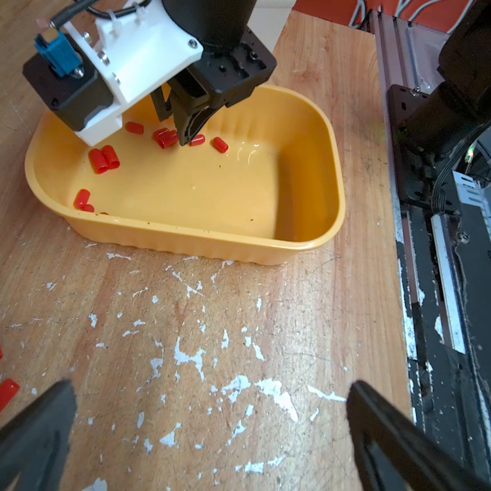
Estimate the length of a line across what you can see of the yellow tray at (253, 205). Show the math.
Actual size ≈ 24.1 cm
Edge pixels: (39, 199), (340, 167)
Apparent size = sqrt((340 - 39)^2 + (199 - 167)^2) = 303 px
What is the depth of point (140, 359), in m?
0.21
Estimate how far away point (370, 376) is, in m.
0.23
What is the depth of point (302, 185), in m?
0.29
